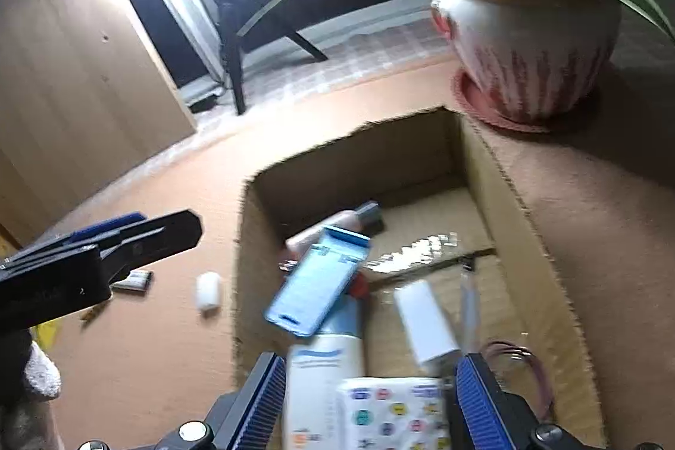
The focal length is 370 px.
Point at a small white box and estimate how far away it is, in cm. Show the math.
Location: (424, 322)
Edges: (409, 284), (445, 375)
Size in the image = sqrt((445 - 409)^2 + (375 - 284)^2) = 98 px
True size ≈ 5.5 cm
Distance = focal length * true size / size in the image = 370 * 5.5 / 98 = 20.8 cm
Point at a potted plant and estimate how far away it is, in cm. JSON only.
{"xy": [528, 43], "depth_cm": 20.1}
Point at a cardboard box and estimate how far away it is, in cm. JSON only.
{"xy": [513, 239], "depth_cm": 20.5}
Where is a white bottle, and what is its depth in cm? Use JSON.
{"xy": [318, 424], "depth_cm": 18.6}
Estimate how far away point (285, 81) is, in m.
0.47
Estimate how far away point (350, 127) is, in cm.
36.1
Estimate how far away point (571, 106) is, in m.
0.26
